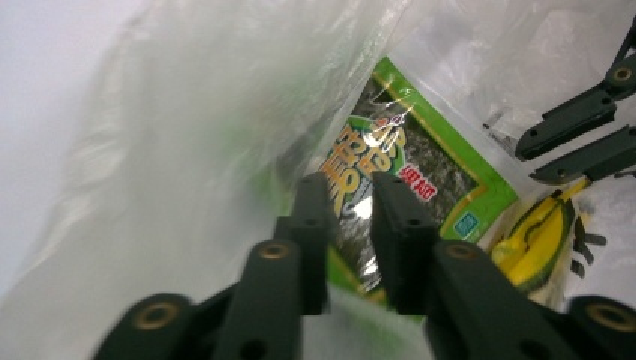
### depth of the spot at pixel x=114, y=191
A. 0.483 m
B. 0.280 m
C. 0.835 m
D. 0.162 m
D. 0.162 m

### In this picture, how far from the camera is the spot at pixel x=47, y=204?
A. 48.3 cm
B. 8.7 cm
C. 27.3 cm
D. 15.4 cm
D. 15.4 cm

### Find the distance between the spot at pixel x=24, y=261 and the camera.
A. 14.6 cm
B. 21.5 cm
A. 14.6 cm

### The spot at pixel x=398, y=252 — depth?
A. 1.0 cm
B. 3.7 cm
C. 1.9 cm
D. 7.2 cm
D. 7.2 cm

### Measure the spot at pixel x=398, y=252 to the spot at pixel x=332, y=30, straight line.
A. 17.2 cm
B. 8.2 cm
A. 17.2 cm

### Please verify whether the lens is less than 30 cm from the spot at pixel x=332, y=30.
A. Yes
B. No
A. Yes

